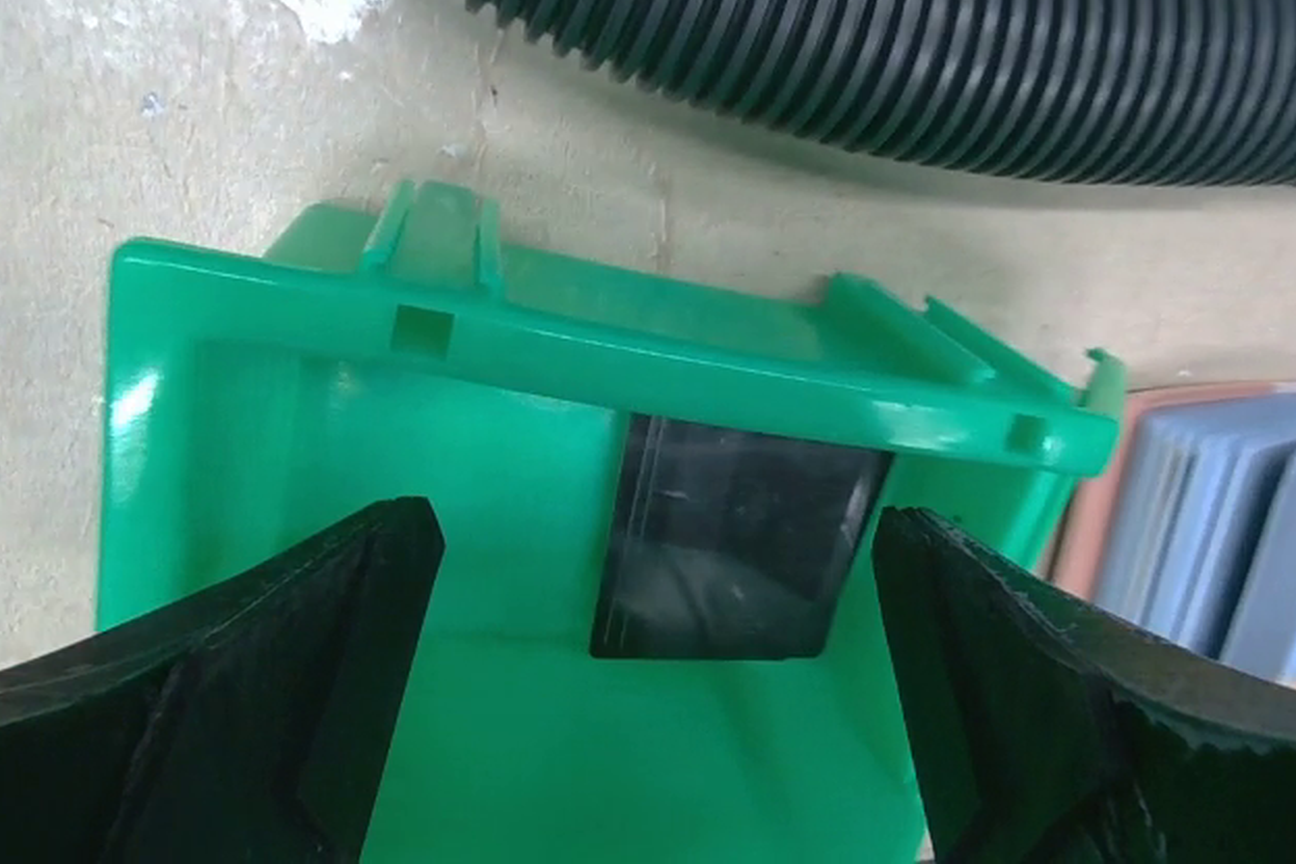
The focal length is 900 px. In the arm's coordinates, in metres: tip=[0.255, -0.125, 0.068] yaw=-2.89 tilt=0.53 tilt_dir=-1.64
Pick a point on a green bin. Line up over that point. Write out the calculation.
Green bin: pixel (327, 470)
Going straight down, the gripper lands at: (616, 396)
Offset right in the image ≈ -0.064 m
Offset up in the image ≈ -0.015 m
Image right, in the arm's axes = (cos(yaw), sin(yaw)) = (cos(-2.89), sin(-2.89)) = (-0.969, -0.249)
Image up, in the arm's axes = (-sin(yaw), cos(yaw)) = (0.249, -0.969)
Move = offset right × image right + offset up × image up = -0.064 × (-0.969, -0.249) + (-0.015) × (0.249, -0.969) = (0.058, 0.030) m
Goal = tip + move = (0.255, -0.125) + (0.058, 0.030) = (0.313, -0.095) m
Length of the move = √(0.058² + 0.030²) = 0.065 m
Lined up to begin with (within 0.02 m)? 0.065 ≥ 0.02, so no
